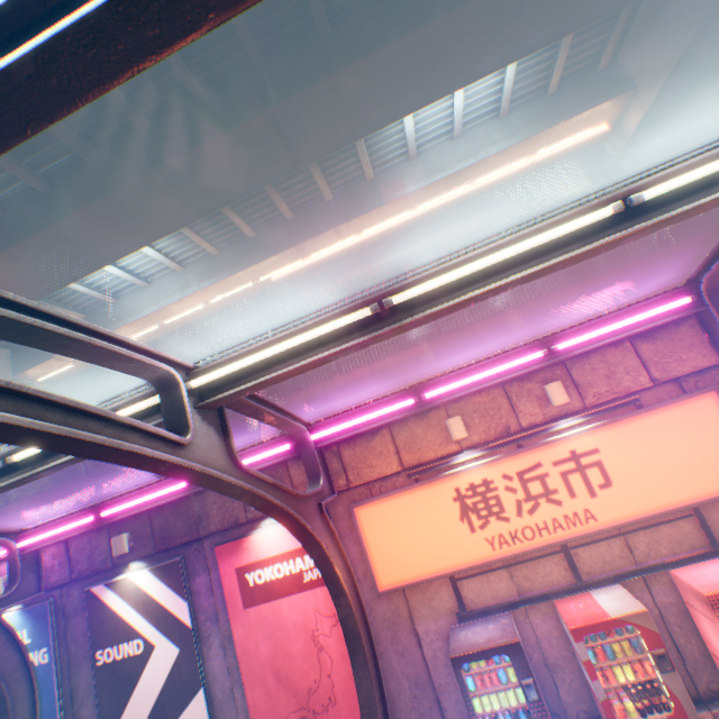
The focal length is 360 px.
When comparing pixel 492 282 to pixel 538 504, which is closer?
pixel 492 282

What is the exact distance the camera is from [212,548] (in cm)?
793

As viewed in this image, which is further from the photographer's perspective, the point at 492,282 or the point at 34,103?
the point at 492,282

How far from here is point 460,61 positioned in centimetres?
929

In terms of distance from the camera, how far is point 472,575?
6586mm

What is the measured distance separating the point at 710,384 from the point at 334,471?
7082 mm

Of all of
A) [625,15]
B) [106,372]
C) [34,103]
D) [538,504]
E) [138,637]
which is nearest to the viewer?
[34,103]

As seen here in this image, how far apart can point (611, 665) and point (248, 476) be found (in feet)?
19.4

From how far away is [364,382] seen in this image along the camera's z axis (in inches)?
308

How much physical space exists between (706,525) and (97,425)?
28.3 feet

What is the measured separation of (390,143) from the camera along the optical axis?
43.1ft

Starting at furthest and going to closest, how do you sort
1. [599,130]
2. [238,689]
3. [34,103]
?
[599,130] > [238,689] > [34,103]

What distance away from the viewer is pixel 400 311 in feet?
12.3

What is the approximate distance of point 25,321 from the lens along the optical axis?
2.48 meters

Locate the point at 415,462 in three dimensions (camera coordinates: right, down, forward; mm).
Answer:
(1118, 2066, 7227)

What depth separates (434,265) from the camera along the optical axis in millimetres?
29562

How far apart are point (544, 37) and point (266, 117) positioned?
758 centimetres

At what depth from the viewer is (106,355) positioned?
124 inches

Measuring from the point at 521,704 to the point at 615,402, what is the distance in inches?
202

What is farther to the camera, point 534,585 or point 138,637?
point 138,637

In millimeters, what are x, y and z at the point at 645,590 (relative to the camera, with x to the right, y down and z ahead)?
(4787, 3866, 6020)

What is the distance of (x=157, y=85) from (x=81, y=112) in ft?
6.91

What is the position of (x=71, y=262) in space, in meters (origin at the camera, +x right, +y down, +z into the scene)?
(-9.10, -3.07, 11.35)
